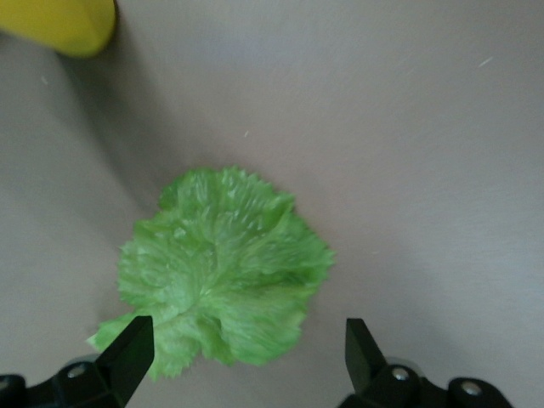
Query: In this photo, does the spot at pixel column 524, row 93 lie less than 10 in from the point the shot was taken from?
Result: yes
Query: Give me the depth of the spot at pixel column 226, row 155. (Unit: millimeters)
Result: 193 mm
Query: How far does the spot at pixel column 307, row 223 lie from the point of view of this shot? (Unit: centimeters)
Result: 19.6 cm
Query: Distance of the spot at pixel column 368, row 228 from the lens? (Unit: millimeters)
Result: 192 mm
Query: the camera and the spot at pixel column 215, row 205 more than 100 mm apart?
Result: yes
